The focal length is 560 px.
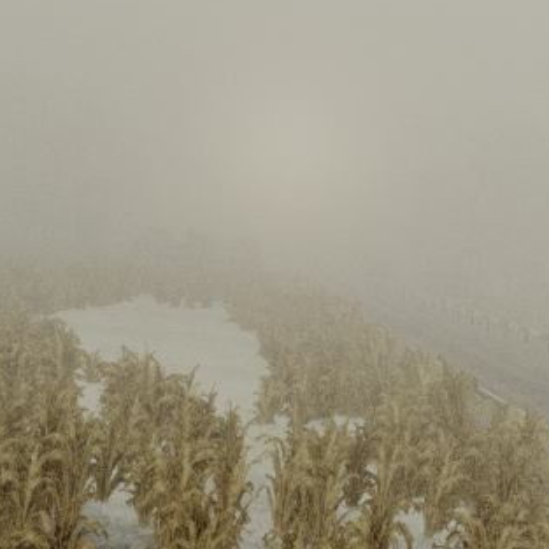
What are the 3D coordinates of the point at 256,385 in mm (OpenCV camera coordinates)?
(-511, 3761, 18760)

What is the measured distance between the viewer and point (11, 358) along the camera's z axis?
11.4 m

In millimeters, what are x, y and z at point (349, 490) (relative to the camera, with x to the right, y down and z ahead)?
(1311, 3730, 9269)

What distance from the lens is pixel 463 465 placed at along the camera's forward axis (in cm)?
873

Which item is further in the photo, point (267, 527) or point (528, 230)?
point (528, 230)

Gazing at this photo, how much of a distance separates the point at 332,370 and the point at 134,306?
63.0 feet

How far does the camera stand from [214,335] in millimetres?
26635

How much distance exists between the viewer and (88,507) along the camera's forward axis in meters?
9.02

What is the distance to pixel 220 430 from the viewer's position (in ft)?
34.4

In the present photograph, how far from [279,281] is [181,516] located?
31238 millimetres

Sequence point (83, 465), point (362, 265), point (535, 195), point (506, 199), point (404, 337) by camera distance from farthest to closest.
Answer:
1. point (362, 265)
2. point (506, 199)
3. point (535, 195)
4. point (404, 337)
5. point (83, 465)

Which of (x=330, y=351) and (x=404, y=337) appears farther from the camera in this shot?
(x=404, y=337)

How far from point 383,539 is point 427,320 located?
88.0ft

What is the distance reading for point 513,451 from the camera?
8.47m

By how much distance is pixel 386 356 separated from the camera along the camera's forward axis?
17025 millimetres

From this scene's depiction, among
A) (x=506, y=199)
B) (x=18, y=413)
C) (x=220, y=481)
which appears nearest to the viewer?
(x=220, y=481)

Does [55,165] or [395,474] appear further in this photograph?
[55,165]

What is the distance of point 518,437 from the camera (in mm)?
8472
